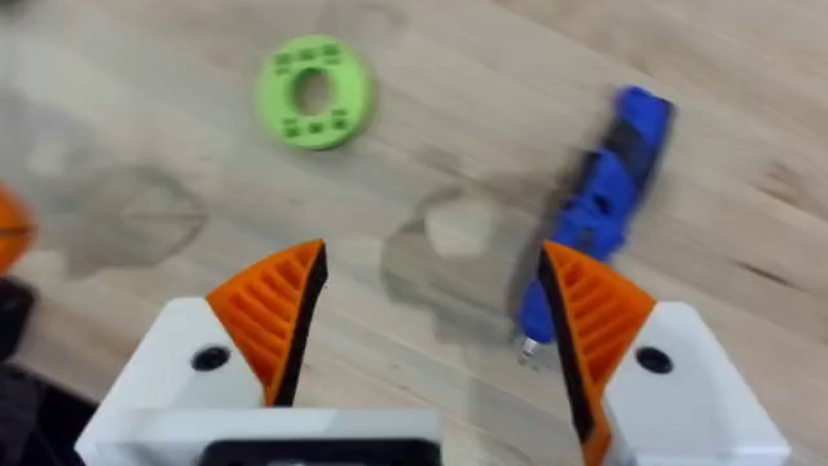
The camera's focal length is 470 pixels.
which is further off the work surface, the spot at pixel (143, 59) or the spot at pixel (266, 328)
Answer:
The spot at pixel (266, 328) is higher.
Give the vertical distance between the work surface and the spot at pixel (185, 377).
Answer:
Its height is 30.7 centimetres.
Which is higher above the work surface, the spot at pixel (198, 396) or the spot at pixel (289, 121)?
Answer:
The spot at pixel (198, 396) is higher.
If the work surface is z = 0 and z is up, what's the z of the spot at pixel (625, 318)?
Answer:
Its height is 27.8 centimetres.
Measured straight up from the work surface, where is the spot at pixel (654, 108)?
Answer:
Its height is 3.4 centimetres.
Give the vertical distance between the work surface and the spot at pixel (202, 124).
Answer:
It's 0.0 centimetres up.
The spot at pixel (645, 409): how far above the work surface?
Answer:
Its height is 30.7 centimetres.
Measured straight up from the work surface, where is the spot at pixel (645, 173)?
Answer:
Its height is 3.3 centimetres.
